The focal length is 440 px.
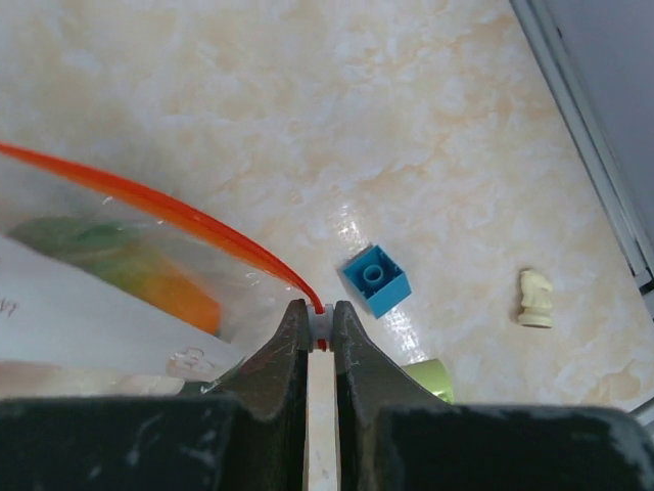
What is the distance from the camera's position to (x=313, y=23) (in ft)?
1.019

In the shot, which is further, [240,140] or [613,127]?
[613,127]

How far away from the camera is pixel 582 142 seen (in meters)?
0.344

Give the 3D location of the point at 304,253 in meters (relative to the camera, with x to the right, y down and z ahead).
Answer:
(-0.016, 0.005, 0.311)

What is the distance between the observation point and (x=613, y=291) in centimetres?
34.2

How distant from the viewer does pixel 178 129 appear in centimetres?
29.9

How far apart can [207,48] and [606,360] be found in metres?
0.378

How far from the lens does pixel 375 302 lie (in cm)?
29.1

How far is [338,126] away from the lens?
0.313 meters

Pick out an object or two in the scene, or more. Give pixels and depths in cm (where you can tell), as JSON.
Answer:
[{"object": "orange zipper", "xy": [159, 205]}, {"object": "blue block", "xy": [377, 279], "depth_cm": 29.3}]

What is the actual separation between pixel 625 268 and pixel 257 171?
0.297 m

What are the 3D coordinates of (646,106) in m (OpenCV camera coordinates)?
(0.244, -0.106, 0.329)

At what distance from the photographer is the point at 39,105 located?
28.8cm

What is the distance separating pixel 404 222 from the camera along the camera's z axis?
320mm

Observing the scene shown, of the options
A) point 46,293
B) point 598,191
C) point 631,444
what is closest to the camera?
point 631,444

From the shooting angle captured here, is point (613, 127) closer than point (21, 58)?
No

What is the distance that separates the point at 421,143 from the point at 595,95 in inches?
6.17

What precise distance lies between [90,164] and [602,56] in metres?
0.385
